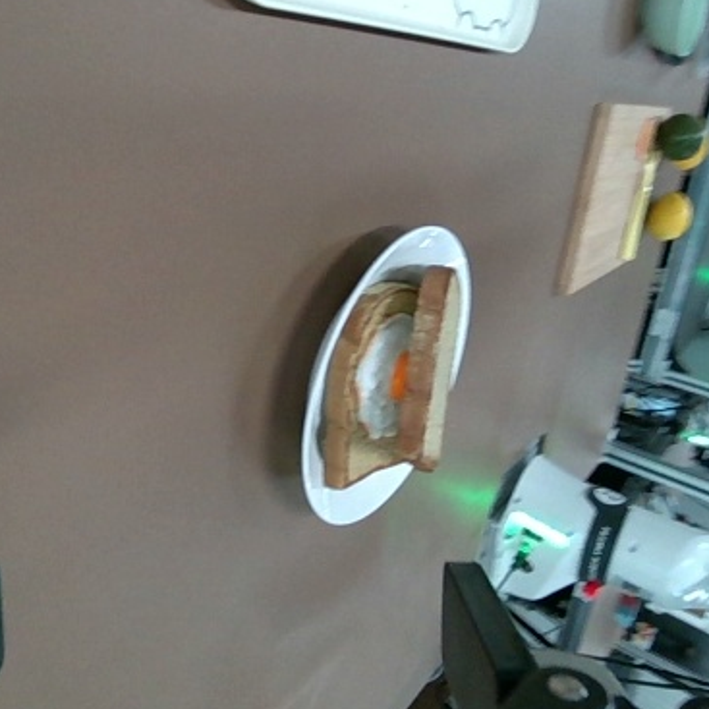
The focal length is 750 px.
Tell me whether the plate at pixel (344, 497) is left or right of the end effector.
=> right
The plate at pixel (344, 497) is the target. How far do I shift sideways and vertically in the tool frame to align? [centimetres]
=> right: 6 centimeters / down: 11 centimeters
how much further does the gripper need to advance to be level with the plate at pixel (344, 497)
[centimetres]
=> 35 centimeters
